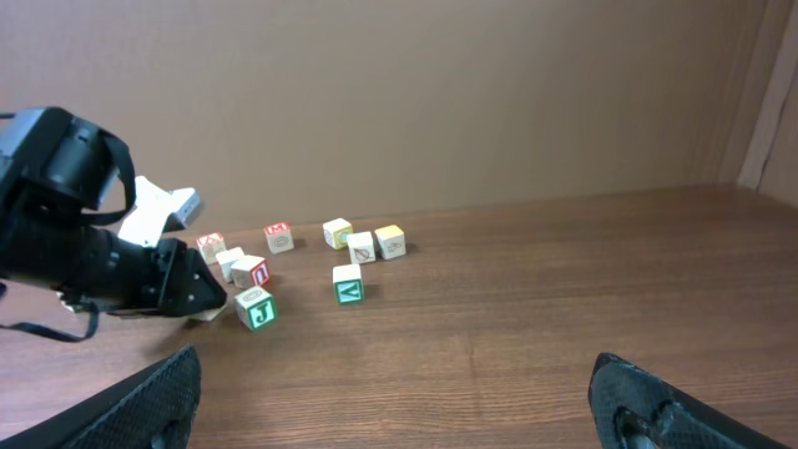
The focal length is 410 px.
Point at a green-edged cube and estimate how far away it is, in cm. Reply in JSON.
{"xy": [256, 309], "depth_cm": 40.7}
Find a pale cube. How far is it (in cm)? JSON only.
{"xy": [389, 235], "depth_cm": 51.5}
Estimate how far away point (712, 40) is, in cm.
54.9
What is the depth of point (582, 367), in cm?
32.9
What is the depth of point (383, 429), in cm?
29.5
